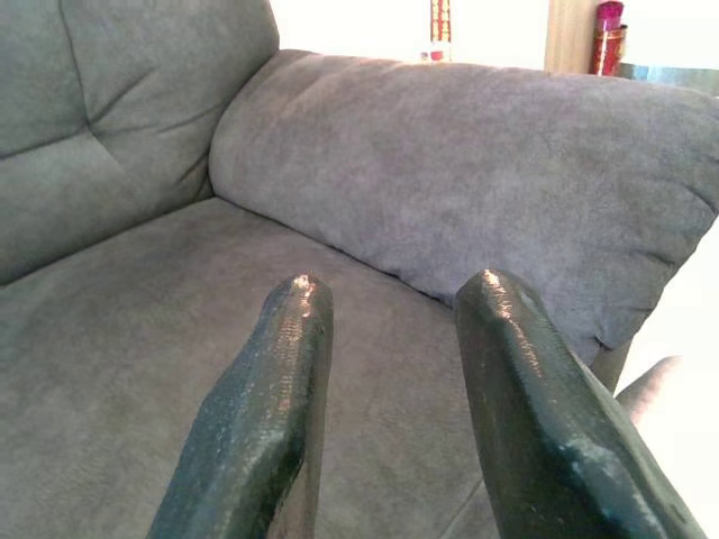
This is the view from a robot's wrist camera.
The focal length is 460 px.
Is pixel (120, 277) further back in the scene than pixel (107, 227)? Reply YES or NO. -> NO
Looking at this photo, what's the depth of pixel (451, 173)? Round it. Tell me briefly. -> The distance from the camera to pixel (451, 173) is 38 cm.
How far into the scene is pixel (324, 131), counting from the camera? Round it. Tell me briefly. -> Looking through the camera, pixel (324, 131) is about 49 cm away.
